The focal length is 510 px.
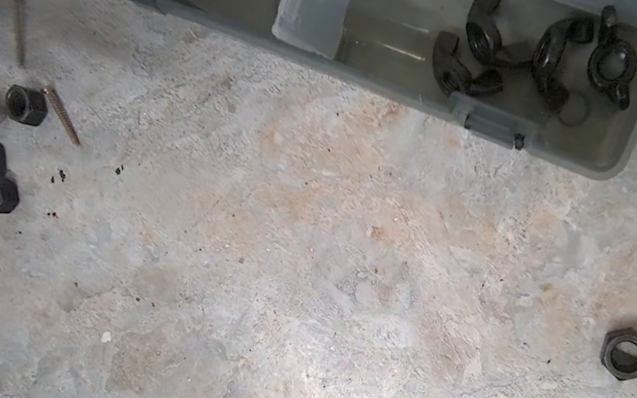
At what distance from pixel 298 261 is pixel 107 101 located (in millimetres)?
158

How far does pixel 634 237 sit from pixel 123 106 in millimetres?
305

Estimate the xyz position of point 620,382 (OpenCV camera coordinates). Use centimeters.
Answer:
(14.7, 8.3, 21.9)

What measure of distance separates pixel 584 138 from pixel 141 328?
0.29 meters

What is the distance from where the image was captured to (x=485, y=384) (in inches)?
9.79

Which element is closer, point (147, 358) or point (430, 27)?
point (430, 27)

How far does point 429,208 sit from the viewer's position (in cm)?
26.8

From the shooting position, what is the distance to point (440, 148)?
0.27 meters

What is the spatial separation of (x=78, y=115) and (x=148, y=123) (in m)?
0.05

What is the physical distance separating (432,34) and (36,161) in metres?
0.28

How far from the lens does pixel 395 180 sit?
277 mm

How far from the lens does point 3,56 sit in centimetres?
40.4

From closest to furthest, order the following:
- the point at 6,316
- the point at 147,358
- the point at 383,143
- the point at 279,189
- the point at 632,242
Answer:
1. the point at 632,242
2. the point at 383,143
3. the point at 279,189
4. the point at 147,358
5. the point at 6,316

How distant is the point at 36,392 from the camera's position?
0.39 metres

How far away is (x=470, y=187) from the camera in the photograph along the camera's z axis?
259mm

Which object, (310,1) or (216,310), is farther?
(216,310)

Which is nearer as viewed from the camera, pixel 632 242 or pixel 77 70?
pixel 632 242

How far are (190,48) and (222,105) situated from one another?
37mm

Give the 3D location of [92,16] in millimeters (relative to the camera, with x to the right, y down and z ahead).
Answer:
(-132, -99, 370)

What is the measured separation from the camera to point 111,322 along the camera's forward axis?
0.36 m

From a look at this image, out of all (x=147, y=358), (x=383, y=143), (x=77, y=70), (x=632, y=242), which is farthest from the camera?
(x=77, y=70)

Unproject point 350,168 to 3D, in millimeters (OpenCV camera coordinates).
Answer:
(20, -13, 289)

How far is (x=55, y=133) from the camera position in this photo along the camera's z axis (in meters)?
0.38
